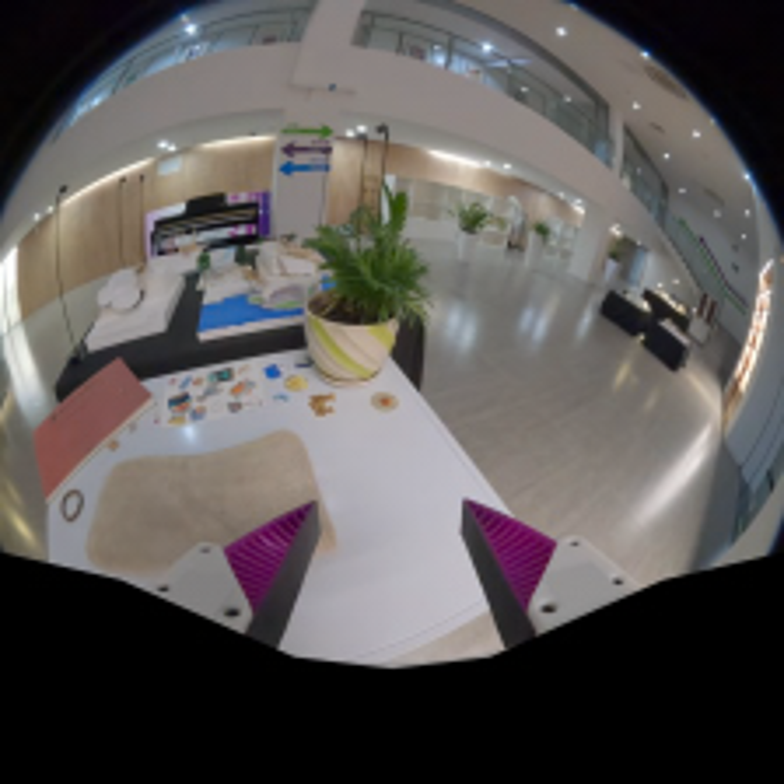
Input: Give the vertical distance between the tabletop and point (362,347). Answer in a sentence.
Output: Measured up from the tabletop, point (362,347) is at 10.6 centimeters.
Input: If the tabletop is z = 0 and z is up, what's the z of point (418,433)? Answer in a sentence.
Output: Point (418,433) is 0.0 centimeters above the tabletop.
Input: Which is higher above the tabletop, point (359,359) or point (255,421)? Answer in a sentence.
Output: The one that's higher is point (359,359).
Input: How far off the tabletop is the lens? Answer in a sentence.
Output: The camera is 36.9 centimeters above the tabletop.
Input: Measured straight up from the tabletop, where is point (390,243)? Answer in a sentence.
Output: Measured up from the tabletop, point (390,243) is at 27.0 centimeters.
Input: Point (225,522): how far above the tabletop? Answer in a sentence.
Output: Relative to the tabletop, the height of point (225,522) is 1.7 centimeters.
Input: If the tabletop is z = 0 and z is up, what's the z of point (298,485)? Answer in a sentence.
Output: Relative to the tabletop, the height of point (298,485) is 2.2 centimeters.
